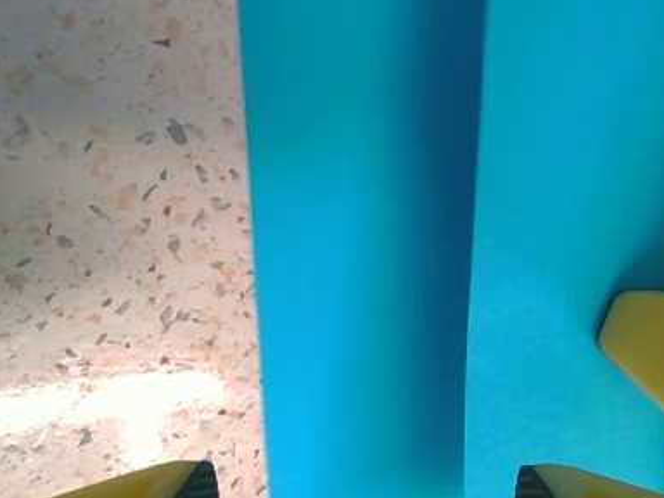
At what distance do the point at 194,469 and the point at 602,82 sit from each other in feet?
0.40

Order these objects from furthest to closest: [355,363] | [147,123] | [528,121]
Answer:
1. [355,363]
2. [528,121]
3. [147,123]

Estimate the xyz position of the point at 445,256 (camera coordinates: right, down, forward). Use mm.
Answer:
(28, 2, 164)

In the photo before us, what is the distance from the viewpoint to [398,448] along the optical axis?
0.586 feet

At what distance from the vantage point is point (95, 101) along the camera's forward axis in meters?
0.12

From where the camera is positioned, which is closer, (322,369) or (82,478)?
(82,478)

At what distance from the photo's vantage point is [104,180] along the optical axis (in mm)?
120

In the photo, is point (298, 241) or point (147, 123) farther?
point (298, 241)

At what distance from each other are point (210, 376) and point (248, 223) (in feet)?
0.11

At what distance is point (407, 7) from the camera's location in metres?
0.15

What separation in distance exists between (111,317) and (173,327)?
0.01 metres

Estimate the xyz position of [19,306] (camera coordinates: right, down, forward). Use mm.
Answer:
(-54, 10, 117)

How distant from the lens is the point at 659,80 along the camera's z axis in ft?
0.52

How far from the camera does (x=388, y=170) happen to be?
15.1cm

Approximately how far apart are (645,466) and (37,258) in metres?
0.16

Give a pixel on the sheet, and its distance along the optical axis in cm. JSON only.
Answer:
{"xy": [374, 268], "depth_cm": 15.7}

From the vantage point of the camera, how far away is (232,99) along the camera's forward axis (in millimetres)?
130

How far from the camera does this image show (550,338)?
0.15 metres
